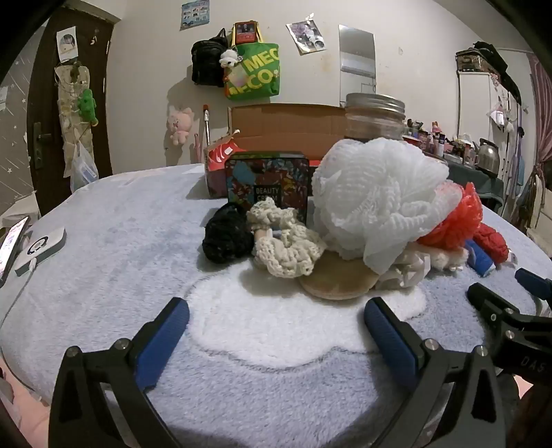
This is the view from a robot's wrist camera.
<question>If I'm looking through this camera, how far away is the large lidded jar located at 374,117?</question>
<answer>The large lidded jar located at 374,117 sits about 5.4 inches away.</answer>
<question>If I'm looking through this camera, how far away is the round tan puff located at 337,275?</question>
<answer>The round tan puff located at 337,275 sits about 4.6 inches away.</answer>
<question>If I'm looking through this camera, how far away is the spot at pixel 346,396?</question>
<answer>The spot at pixel 346,396 sits about 2.6 inches away.</answer>
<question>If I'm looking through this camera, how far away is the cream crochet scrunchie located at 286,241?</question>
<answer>The cream crochet scrunchie located at 286,241 sits about 5.1 inches away.</answer>
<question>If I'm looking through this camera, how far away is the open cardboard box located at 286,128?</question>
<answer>The open cardboard box located at 286,128 sits about 17.4 inches away.</answer>
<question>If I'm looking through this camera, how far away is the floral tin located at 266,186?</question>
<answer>The floral tin located at 266,186 sits about 6.7 inches away.</answer>
